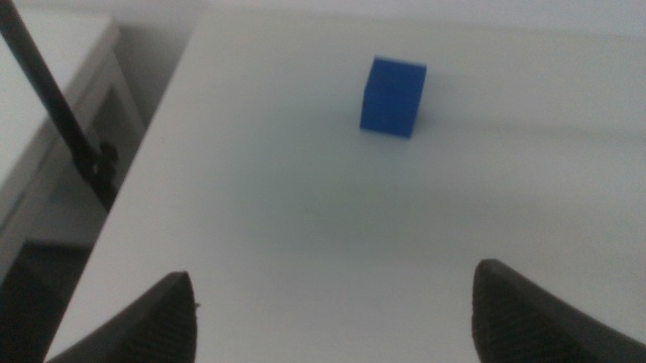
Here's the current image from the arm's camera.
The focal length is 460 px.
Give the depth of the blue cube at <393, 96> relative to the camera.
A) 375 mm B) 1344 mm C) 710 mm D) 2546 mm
A

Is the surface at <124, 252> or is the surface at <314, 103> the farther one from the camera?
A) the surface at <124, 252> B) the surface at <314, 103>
B

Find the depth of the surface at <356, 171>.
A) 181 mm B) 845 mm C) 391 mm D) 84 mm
C

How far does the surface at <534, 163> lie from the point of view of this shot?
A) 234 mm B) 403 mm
B

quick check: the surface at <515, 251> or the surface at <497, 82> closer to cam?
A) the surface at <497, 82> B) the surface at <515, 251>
B

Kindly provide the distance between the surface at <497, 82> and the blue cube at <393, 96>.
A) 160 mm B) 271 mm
A

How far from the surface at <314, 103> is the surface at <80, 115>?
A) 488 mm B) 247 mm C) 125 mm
B

